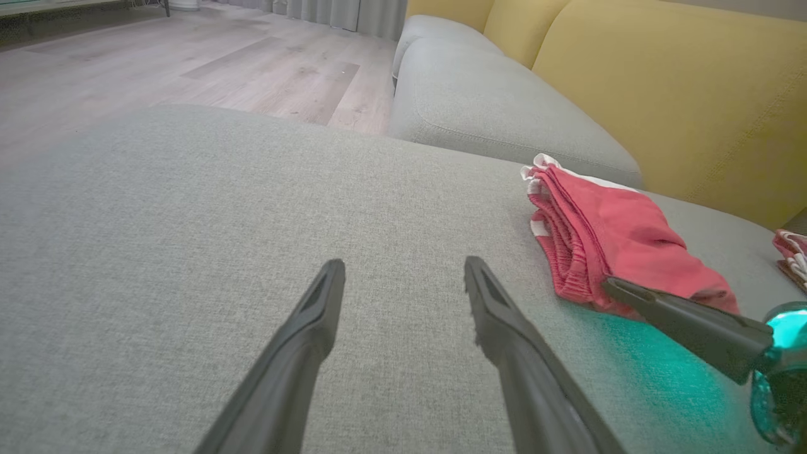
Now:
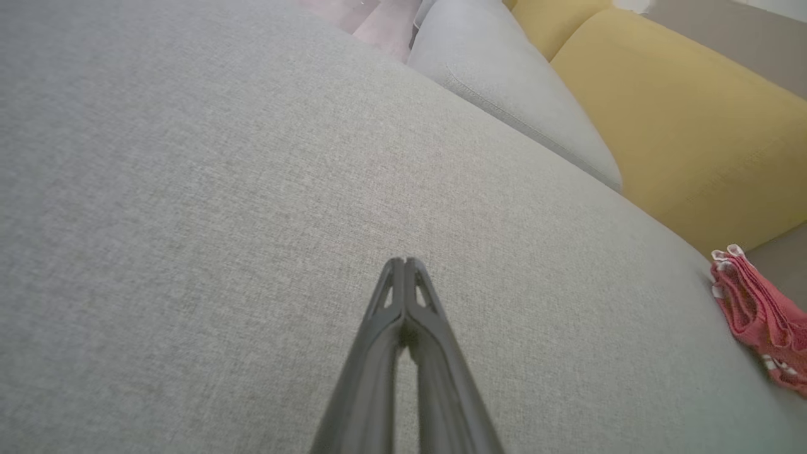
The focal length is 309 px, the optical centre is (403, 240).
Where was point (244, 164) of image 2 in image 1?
[173, 318]
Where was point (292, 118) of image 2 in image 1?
[227, 246]
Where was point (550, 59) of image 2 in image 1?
[530, 66]
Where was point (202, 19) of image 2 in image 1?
[148, 169]
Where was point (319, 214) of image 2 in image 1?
[252, 352]
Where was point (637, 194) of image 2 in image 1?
[661, 176]
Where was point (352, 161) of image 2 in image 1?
[291, 274]
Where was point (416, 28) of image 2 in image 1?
[395, 78]
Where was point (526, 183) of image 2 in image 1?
[503, 226]
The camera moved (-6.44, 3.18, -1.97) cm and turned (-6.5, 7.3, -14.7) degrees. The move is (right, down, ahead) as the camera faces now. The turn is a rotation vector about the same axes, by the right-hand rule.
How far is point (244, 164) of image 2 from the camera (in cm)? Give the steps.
In image 1: (173, 318)
Lens distortion: small
With the camera's turn undone = (173, 318) rotated by (6.5, -7.3, 14.7) degrees = (99, 217)
Disparity in x = 99 - 244 = -145 px
Pixels from centre = 99 - 403 = -304 px
Depth = (focal length × move right - pixels from centre × move ahead) / disparity = (309 × (-6.44) - (-304) × (-1.97)) / (-145) = (-1989.96 - 598.88) / (-145) = -2588.84 / (-145) = 17.9 cm
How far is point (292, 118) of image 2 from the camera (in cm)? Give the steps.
In image 1: (227, 246)
Lens distortion: small
With the camera's turn undone = (227, 246) rotated by (6.5, -7.3, 14.7) degrees = (178, 155)
Disparity in x = 178 - 292 = -114 px
Pixels from centre = 178 - 403 = -225 px
Depth = (focal length × move right - pixels from centre × move ahead) / disparity = (309 × (-6.44) - (-225) × (-1.97)) / (-114) = (-1989.96 - 443.25) / (-114) = -2433.21 / (-114) = 21.3 cm
